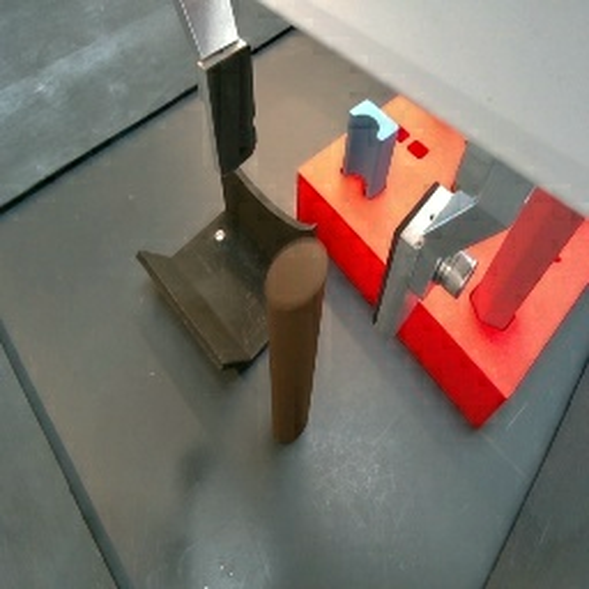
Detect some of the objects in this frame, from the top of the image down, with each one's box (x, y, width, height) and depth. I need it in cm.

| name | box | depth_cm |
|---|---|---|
| red block | [297, 97, 168, 207] | 31.4 |
| blue plastic peg | [343, 99, 55, 99] | 31.1 |
| black metal bracket | [138, 170, 177, 198] | 34.2 |
| red block | [472, 189, 112, 140] | 20.9 |
| red block | [398, 221, 191, 205] | 26.0 |
| brown cylindrical peg | [265, 237, 64, 207] | 16.9 |

